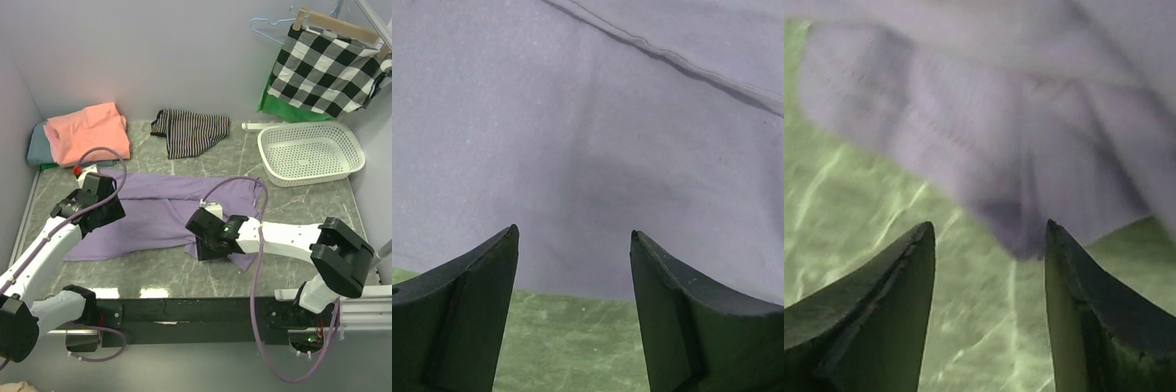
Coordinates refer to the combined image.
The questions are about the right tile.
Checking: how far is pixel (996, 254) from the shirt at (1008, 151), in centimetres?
Around 4.1 centimetres, point to point.
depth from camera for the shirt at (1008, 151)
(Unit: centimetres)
Roughly 15.9 centimetres from the viewpoint.
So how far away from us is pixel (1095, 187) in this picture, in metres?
Around 0.158 metres.
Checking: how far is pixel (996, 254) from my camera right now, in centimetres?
Looks like 18.1 centimetres.
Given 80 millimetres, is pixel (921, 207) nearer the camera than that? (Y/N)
N.
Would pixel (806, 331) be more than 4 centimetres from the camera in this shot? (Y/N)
Y.
